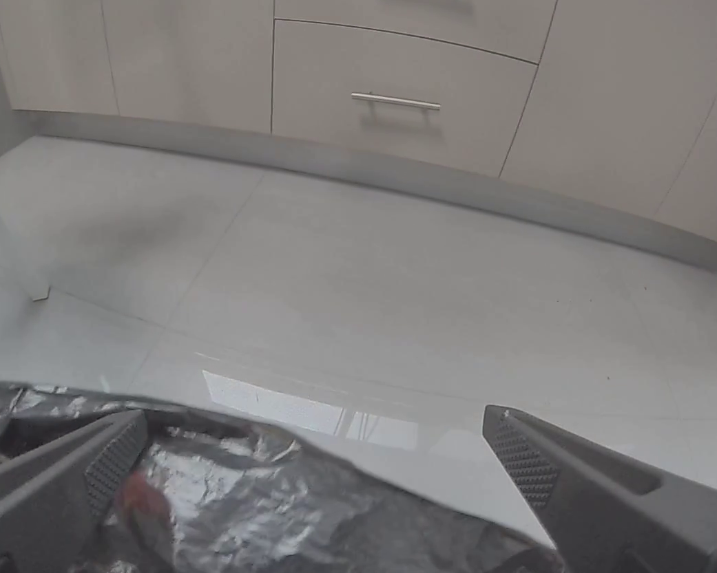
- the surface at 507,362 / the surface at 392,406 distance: 0.189 m
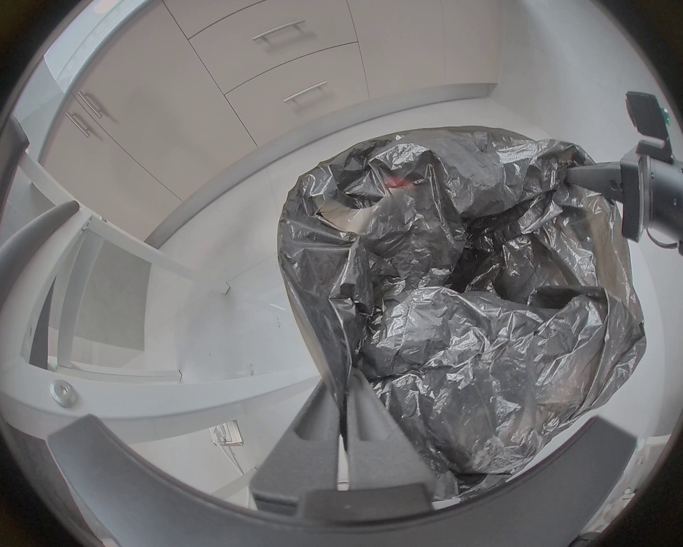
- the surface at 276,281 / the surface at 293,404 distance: 0.289 m
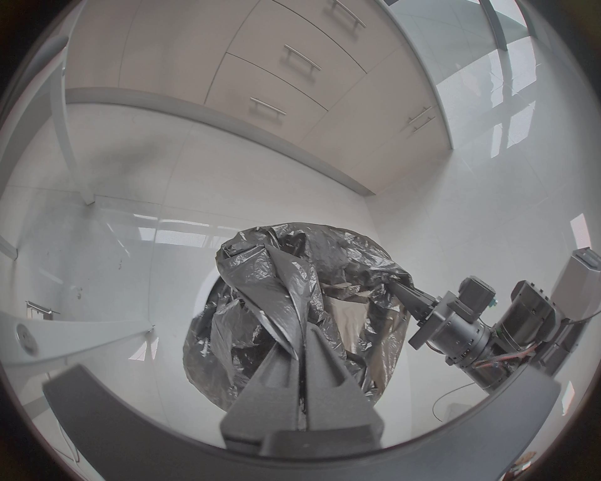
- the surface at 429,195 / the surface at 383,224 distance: 0.395 m
